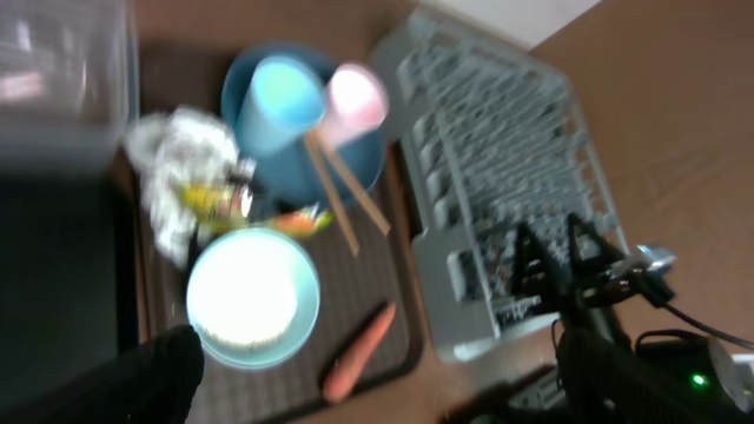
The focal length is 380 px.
**With image rows numbered from the top starting at zero, is the row number of the carrot larger than that of the light blue plastic cup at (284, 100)?**
Yes

**Which has less clearance from the photo's bottom edge, the carrot or the light blue plastic cup?**
The carrot

